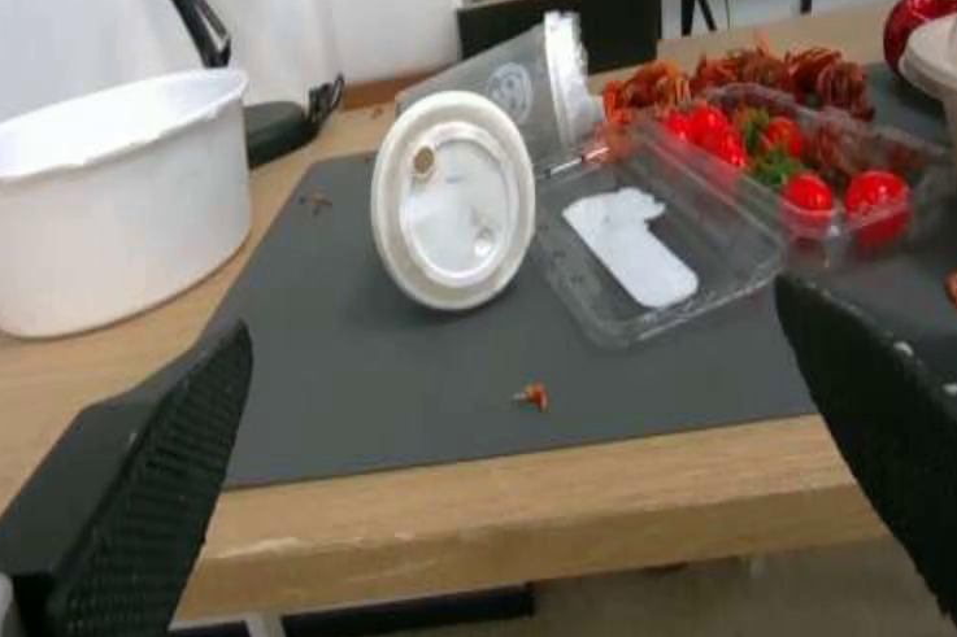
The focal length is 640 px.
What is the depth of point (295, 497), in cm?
26.3
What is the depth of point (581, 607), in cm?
112.0
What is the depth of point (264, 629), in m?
1.06
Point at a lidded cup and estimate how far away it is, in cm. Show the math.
Pixel: (453, 200)
Edges: (370, 201), (535, 201)
Apparent size = 535 - 370 = 165 px
Actual size ~ 8.9 cm
Distance = focal length * actual size / apparent size = 640 * 8.9 / 165 = 34.5 cm
